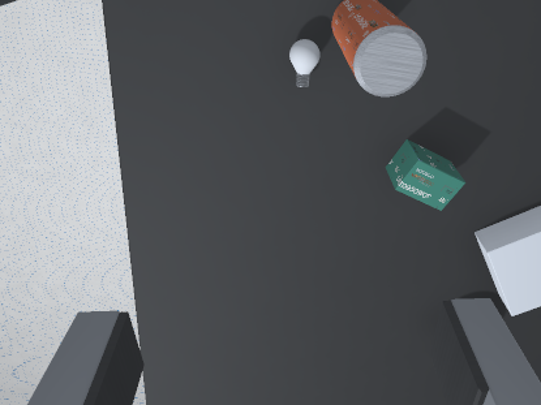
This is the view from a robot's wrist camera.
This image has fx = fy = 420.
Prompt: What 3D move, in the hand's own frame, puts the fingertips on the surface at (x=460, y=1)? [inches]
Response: right by 6.9, up by 0.1 and forward by 14.2

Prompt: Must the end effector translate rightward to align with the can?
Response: yes

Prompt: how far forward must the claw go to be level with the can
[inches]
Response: 8.8

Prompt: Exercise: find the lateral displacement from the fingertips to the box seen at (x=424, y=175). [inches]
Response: right by 5.9

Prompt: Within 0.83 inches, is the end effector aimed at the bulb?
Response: no

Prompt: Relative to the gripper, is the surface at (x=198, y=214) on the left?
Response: yes

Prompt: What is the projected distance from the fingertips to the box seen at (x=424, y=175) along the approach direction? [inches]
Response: 12.2

